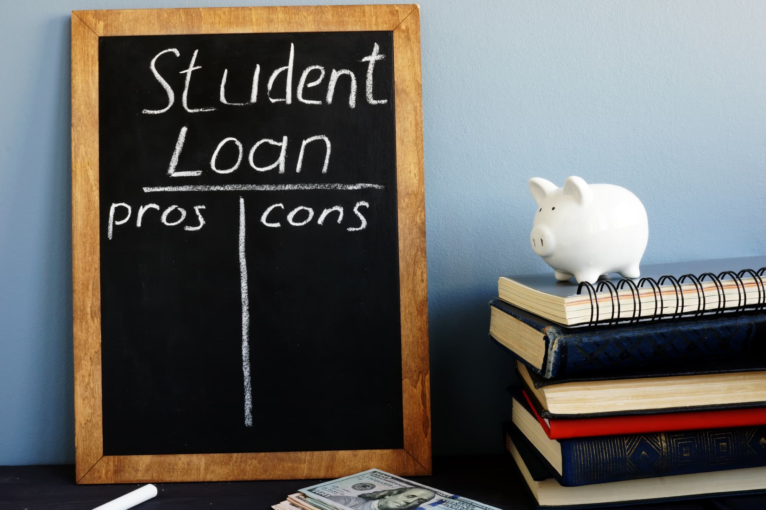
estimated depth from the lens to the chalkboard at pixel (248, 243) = 56.3 cm.
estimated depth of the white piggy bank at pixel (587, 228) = 48.9 cm.
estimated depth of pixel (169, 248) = 56.4 cm.
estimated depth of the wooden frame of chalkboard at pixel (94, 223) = 56.6 cm.
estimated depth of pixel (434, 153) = 59.5 cm.
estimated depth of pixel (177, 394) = 55.8 cm.
